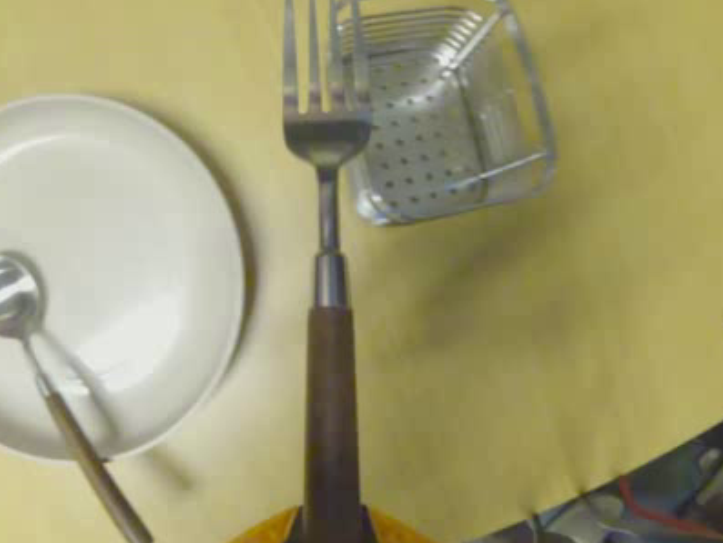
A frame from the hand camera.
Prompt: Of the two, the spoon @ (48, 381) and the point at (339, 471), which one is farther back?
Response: The spoon @ (48, 381) lies farther out.

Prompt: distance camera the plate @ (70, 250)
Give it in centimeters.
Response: It's roughly 28.9 cm from the lens.

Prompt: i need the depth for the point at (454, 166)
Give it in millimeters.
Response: Close to 307 mm.

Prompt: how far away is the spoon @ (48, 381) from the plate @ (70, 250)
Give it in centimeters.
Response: Approximately 8.0 cm.

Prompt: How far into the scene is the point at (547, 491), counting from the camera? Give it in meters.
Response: The depth is 0.315 m.

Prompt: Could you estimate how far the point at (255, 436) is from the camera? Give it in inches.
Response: The depth is 12.0 in.

